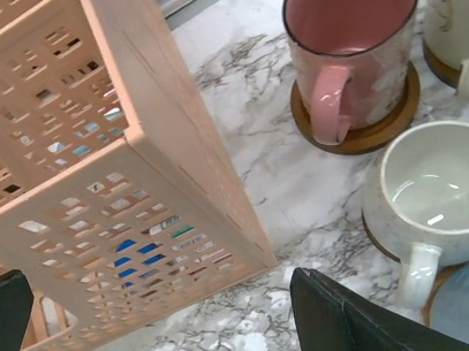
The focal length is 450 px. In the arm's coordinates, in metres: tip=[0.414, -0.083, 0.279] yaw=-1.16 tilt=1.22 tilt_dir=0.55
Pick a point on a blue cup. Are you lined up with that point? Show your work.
Blue cup: pixel (468, 308)
Spot straight below the gripper: (283, 333)
Offset right in the picture ≈ 0.123 m
Offset up in the picture ≈ 0.004 m
Picture right, in the arm's axes = (cos(yaw), sin(yaw)) = (cos(-1.16), sin(-1.16)) = (0.399, -0.917)
Picture up, in the arm's axes = (-sin(yaw), cos(yaw)) = (0.917, 0.399)
Move = offset right · picture right + offset up · picture up = 0.123 · (0.399, -0.917) + 0.004 · (0.917, 0.399) = (0.053, -0.111) m
Target = tip + move = (0.414, -0.083) + (0.053, -0.111) = (0.467, -0.194) m
Distance to move = √(0.053² + (-0.111)²) = 0.123 m
Lined up (within 0.02 m)? 0.123 ≥ 0.02, so no
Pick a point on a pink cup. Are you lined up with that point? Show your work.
Pink cup: pixel (350, 4)
Spot straight below the gripper: (283, 333)
Offset right in the picture ≈ 0.084 m
Offset up in the picture ≈ 0.226 m
Picture right, in the arm's axes = (cos(yaw), sin(yaw)) = (cos(-1.16), sin(-1.16)) = (0.399, -0.917)
Picture up, in the arm's axes = (-sin(yaw), cos(yaw)) = (0.917, 0.399)
Move = offset right · picture right + offset up · picture up = 0.084 · (0.399, -0.917) + 0.226 · (0.917, 0.399) = (0.241, 0.013) m
Target = tip + move = (0.414, -0.083) + (0.241, 0.013) = (0.655, -0.070) m
Distance to move = √(0.241² + 0.013²) = 0.241 m
Lined up (within 0.02 m)? 0.241 ≥ 0.02, so no
